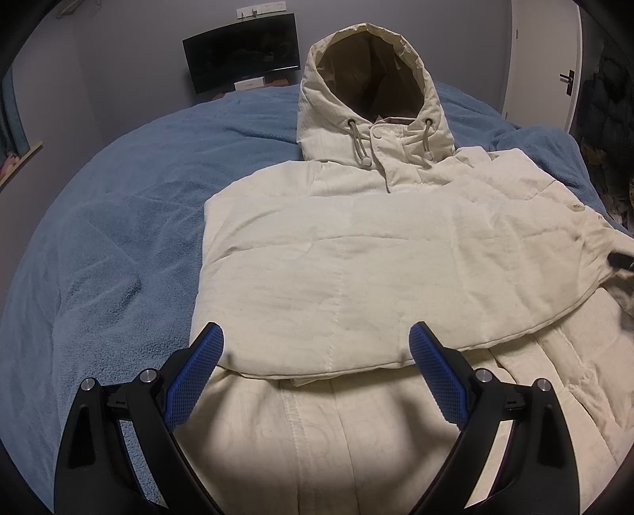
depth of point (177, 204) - 323 millimeters.
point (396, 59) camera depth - 322 millimeters.
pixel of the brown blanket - Not found.
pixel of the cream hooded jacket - (356, 253)
